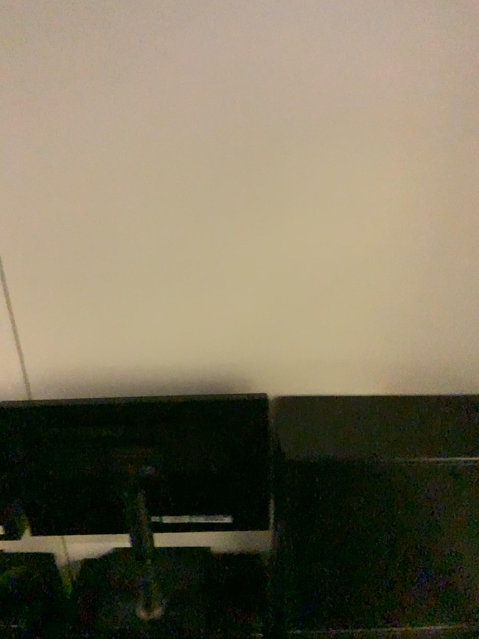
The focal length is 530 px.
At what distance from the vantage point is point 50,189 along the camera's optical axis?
100 centimetres

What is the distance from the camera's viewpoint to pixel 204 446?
3.58 ft

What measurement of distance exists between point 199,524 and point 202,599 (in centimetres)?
17

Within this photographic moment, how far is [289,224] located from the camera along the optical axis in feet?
3.32

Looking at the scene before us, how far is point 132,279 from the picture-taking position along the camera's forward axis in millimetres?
1068

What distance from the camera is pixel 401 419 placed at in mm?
1145

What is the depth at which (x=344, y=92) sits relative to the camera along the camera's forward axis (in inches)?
36.0

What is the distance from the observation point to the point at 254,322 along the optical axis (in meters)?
1.10

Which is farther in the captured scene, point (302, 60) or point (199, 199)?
point (199, 199)

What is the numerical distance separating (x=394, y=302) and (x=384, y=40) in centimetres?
48

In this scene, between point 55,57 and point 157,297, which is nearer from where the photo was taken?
point 55,57

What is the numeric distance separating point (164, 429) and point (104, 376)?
187 millimetres

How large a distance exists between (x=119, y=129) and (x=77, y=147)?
0.09 meters

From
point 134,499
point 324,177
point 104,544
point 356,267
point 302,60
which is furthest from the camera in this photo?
point 104,544

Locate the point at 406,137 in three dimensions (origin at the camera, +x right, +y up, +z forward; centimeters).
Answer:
(30, 31, 94)

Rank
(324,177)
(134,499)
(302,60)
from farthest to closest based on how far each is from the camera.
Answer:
(134,499), (324,177), (302,60)

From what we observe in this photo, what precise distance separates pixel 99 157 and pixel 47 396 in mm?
547

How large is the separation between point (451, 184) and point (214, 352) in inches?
22.4

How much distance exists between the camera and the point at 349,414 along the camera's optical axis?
3.77 ft

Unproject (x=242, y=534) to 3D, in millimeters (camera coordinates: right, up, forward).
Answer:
(9, -533, 1277)

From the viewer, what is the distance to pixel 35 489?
4.03ft

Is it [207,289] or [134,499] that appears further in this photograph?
[134,499]

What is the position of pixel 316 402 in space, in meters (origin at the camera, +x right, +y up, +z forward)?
(0.17, -0.19, 1.16)
